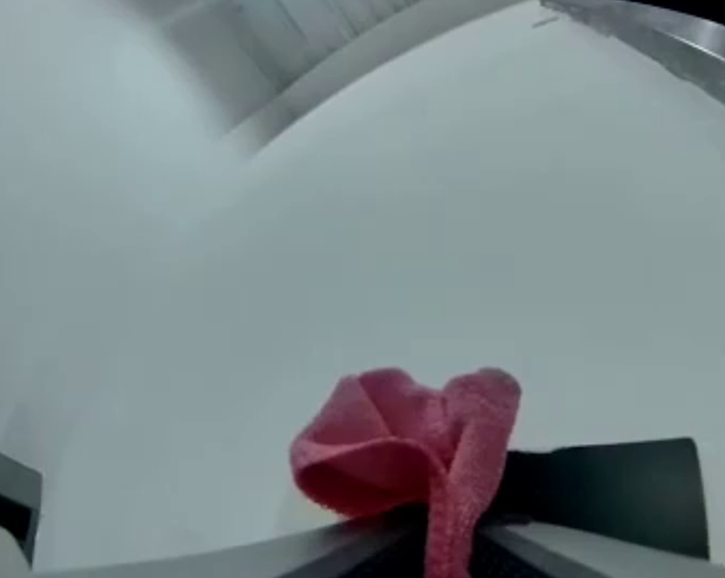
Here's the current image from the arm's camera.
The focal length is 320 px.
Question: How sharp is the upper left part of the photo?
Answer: It is blurry, with a hazy smear softening the details there.

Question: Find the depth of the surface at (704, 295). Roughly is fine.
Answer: 0.07 m

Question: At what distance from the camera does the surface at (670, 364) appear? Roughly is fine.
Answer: 0.07 m

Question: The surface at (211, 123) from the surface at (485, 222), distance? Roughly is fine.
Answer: 3.74 m

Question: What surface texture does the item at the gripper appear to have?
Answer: It looks soft and fuzzy, with a slightly nubby pile.

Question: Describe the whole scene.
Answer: A bunched-up pink cloth is at the dark jaws of a gripper near the bottom of the view. Behind it is a large, plain, pale grey-white surface, with a panelled, ceiling-like area at the top left and a shiny metallic edge at the top right.

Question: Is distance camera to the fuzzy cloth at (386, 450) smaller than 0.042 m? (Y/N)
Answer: N

